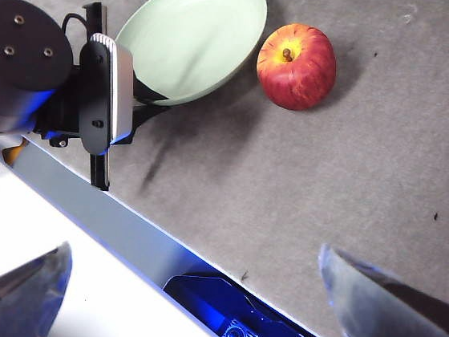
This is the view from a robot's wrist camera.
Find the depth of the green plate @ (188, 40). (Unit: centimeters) approximately 46.2 cm
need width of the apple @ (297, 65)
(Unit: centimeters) approximately 6.8 cm
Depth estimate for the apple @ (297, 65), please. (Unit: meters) approximately 0.313 m
